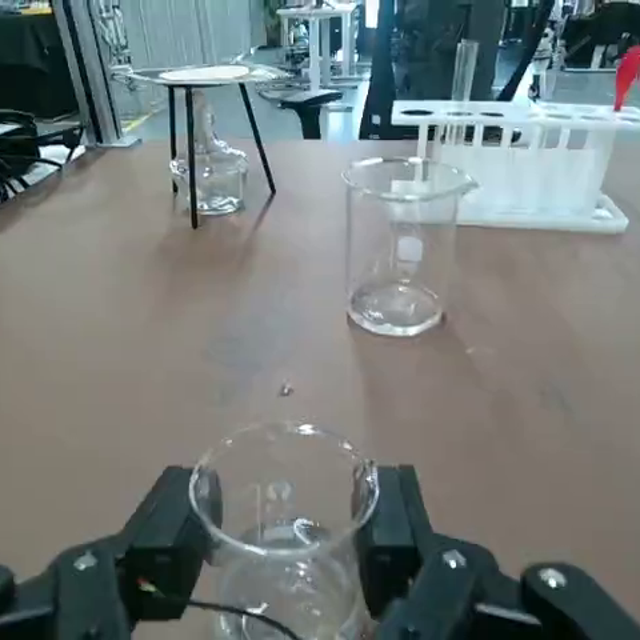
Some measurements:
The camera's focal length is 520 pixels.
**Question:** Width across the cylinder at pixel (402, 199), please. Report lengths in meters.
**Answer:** 0.067 meters

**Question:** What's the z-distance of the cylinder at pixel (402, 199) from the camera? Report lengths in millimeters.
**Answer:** 283 millimeters

